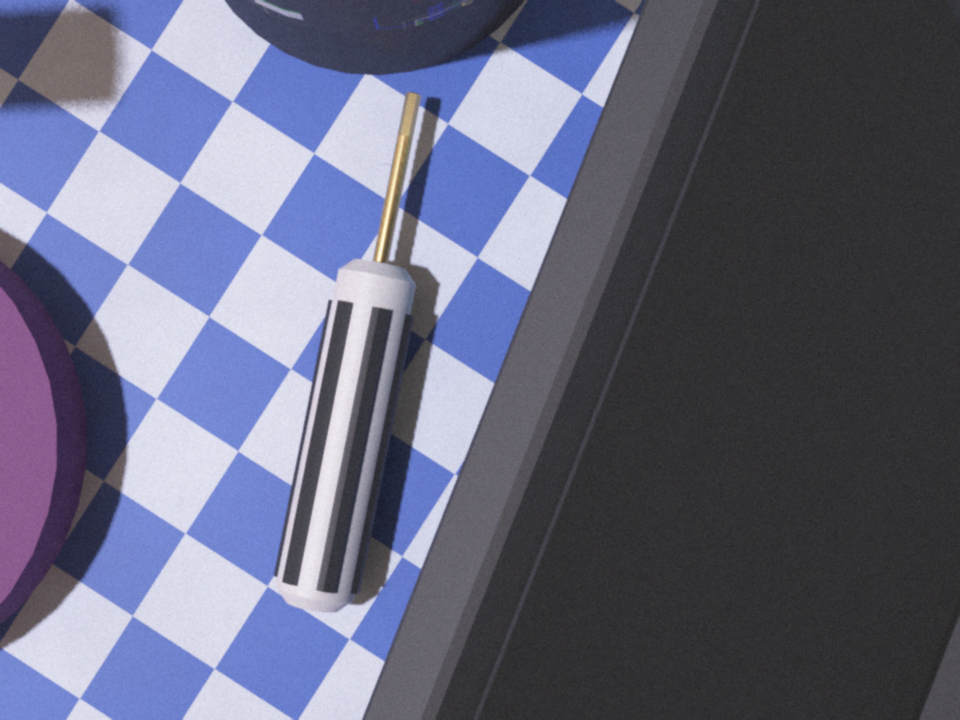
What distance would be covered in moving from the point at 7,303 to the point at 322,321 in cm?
7.0

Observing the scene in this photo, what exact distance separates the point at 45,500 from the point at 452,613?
0.195m

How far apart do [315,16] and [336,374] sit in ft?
0.257

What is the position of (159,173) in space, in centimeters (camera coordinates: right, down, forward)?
(-7.5, -4.3, 35.0)

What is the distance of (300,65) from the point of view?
1.150 feet

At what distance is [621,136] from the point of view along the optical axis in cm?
15.4

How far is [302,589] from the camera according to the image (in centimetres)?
32.9

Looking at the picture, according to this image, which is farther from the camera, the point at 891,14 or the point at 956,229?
the point at 956,229

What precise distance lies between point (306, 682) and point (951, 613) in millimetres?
145

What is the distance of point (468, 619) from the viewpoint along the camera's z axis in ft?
0.499

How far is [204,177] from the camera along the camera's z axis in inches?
13.79

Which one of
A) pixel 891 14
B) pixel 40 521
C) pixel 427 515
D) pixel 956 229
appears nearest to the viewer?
pixel 891 14

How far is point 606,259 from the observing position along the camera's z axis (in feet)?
0.501

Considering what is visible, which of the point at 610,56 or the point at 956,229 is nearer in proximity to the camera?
the point at 956,229

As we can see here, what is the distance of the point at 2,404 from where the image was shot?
325 mm

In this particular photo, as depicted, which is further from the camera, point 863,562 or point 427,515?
point 427,515

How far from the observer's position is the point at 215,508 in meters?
0.348

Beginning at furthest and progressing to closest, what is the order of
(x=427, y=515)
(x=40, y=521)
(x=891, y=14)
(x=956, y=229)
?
(x=427, y=515)
(x=40, y=521)
(x=956, y=229)
(x=891, y=14)

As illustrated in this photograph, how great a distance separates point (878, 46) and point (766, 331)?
0.128ft

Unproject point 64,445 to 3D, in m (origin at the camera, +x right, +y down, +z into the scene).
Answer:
(-0.091, 0.019, 0.331)

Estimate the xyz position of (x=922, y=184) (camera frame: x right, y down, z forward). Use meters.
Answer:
(0.065, -0.026, 0.221)

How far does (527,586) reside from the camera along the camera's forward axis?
159 millimetres

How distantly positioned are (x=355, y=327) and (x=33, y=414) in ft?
0.236
